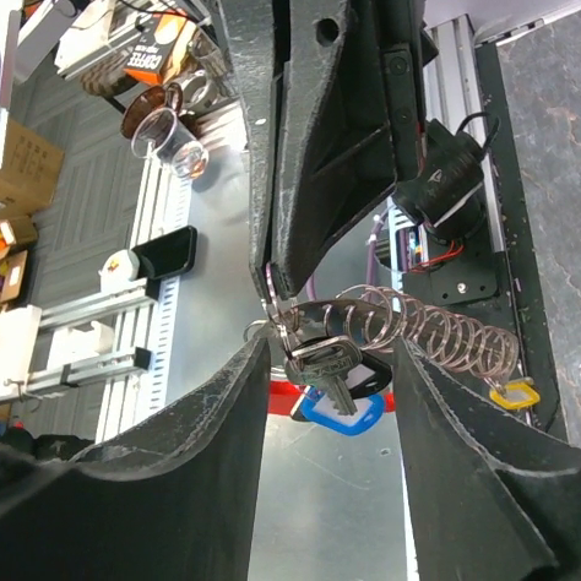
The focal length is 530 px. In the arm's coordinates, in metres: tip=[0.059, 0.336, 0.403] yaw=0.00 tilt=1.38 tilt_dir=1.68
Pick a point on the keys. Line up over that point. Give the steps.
Keys: pixel (335, 365)
Going straight down, the gripper lands at: (543, 485)
Error right in the image ≈ -0.010 m
Error up in the image ≈ 0.004 m
Image right, in the arm's axes = (cos(yaw), sin(yaw)) = (cos(0.00), sin(0.00)) = (1.000, 0.000)
Image up, in the arm's axes = (-sin(yaw), cos(yaw)) = (0.000, 1.000)
Move = error right × image right + error up × image up = -0.010 × (1.000, 0.000) + 0.004 × (0.000, 1.000) = (-0.010, 0.004) m
New position = tip + move = (0.059, 0.336) + (-0.010, 0.004) = (0.049, 0.340) m
Length of the move = √((-0.010)² + 0.004²) = 0.011 m
Lined up to begin with (within 0.02 m)? 0.011 < 0.02, so yes
